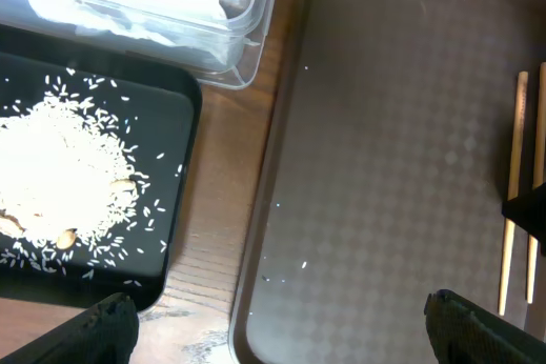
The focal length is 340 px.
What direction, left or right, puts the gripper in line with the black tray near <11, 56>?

left

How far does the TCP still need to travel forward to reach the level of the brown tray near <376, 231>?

19.5 cm

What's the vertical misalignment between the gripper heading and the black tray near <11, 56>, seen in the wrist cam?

up by 4.8 cm

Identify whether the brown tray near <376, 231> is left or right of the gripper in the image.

right

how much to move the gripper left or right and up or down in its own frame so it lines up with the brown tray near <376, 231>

right by 8.9 cm / down by 10.2 cm

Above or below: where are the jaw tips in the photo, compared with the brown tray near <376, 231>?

below

